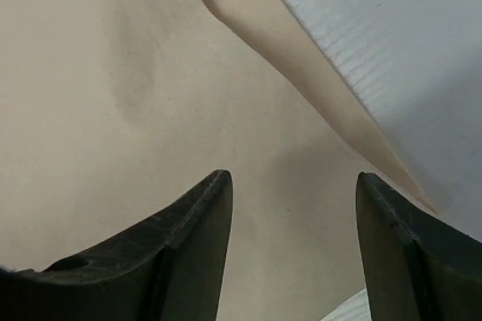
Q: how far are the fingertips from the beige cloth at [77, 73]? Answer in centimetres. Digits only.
14.3
